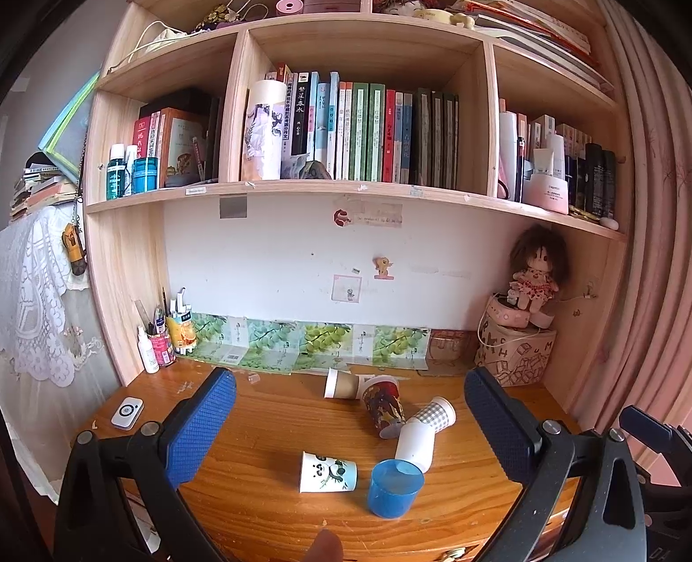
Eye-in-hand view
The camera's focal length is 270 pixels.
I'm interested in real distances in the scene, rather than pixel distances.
Euclidean pixel column 346, row 76–pixel column 202, row 289: 67.7 cm.
Distance (pixel column 389, row 193, pixel column 529, row 111): 47.2 cm.
deeper of pixel column 403, row 247 and pixel column 346, row 76: Pixel column 403, row 247.
